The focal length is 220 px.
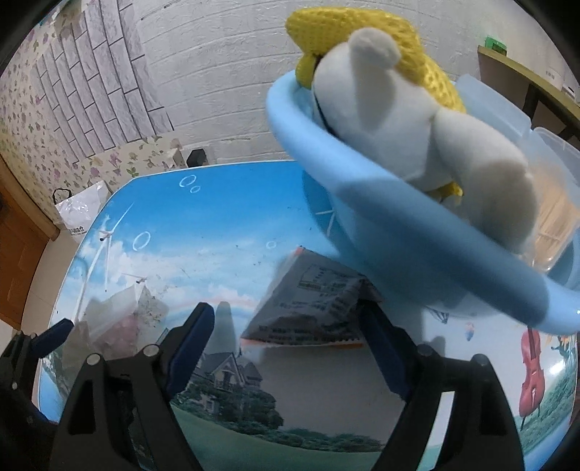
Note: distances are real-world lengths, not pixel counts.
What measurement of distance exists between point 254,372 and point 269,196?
0.438 ft

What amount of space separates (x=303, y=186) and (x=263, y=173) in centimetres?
4.3

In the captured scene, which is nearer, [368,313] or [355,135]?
[355,135]

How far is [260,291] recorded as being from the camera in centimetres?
13.4

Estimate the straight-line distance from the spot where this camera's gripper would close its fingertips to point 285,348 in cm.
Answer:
2.7

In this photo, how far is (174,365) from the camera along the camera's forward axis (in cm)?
6.3

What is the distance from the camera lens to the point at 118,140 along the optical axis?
55.6 centimetres

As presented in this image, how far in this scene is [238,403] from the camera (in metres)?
0.10

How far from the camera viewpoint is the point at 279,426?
3.40 inches

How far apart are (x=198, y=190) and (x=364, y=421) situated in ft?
0.73

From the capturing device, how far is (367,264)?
13.7 cm

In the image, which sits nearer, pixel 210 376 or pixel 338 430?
pixel 338 430

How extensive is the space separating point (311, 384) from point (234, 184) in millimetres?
173

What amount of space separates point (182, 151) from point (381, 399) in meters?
0.74

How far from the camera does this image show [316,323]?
0.10m

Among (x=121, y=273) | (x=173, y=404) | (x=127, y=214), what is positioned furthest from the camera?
(x=127, y=214)

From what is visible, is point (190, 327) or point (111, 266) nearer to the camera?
point (190, 327)

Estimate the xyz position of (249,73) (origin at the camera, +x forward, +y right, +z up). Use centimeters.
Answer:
(41.5, -9.1, 40.9)

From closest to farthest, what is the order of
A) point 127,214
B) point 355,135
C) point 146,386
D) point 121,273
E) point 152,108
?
point 146,386
point 355,135
point 121,273
point 127,214
point 152,108

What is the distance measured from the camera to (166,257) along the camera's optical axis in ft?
0.51

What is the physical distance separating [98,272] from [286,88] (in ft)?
0.71

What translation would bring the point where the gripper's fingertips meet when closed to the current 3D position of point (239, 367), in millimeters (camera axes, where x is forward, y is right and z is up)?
(-22, -28, -32)

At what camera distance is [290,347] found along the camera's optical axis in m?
0.11

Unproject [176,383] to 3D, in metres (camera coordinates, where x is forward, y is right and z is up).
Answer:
(0.061, -0.040, -0.050)

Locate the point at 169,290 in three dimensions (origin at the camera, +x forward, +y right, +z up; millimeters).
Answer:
(139, -83, -33)

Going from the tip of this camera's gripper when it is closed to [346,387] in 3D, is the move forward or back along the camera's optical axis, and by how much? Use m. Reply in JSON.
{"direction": "back", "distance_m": 0.034}

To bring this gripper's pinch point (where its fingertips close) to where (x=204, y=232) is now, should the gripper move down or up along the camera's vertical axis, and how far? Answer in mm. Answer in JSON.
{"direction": "up", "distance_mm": 46}
